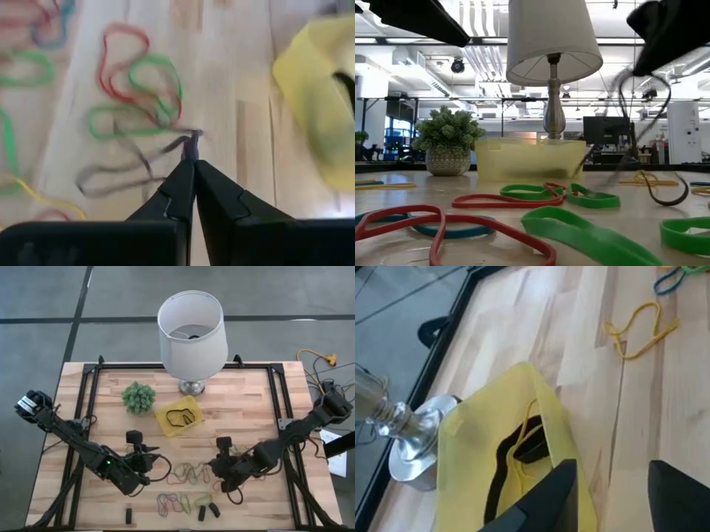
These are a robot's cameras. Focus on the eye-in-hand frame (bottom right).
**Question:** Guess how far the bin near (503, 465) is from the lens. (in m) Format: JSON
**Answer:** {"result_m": 0.381}

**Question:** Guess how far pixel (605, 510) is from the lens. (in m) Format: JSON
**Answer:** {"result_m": 0.287}

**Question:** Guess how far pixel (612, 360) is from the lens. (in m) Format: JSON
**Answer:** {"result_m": 0.377}

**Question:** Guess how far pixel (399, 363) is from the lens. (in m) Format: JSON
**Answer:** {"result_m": 3.109}

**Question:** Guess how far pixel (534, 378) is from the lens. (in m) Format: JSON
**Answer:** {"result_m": 0.338}

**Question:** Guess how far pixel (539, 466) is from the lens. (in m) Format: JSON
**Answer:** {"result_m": 0.358}

